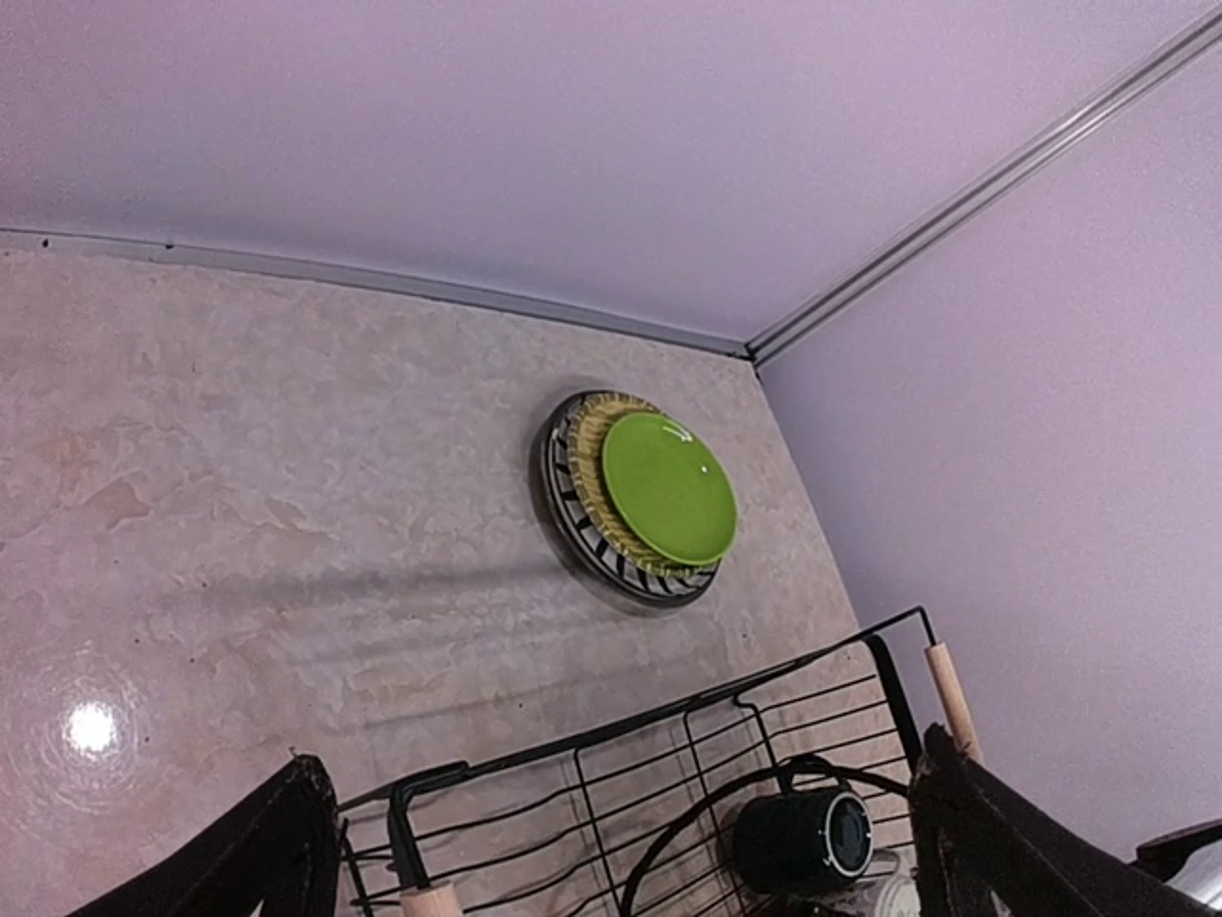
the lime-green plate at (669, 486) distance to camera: 59 centimeters
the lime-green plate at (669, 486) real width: 15 centimeters
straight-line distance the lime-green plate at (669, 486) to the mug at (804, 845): 32 centimeters
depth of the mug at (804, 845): 43 centimeters
